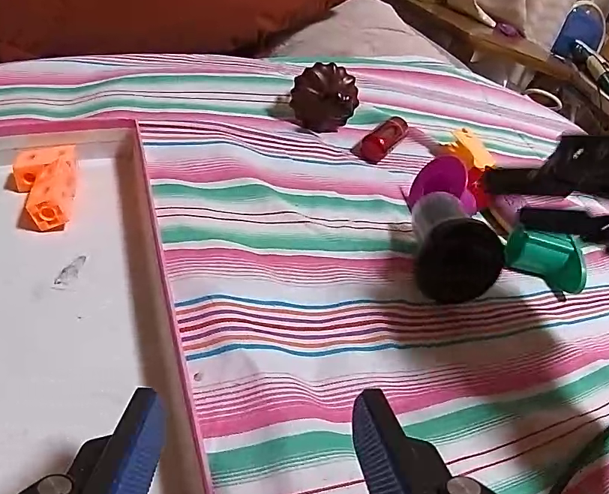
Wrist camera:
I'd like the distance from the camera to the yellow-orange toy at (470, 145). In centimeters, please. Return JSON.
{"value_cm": 42.4}
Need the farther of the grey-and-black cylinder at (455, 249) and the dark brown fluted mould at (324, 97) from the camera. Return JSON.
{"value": "dark brown fluted mould"}
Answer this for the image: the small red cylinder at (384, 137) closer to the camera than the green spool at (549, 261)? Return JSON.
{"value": false}
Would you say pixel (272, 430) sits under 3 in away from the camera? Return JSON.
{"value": false}
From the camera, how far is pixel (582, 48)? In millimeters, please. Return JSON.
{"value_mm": 1564}
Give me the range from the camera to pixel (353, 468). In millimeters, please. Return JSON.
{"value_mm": 180}
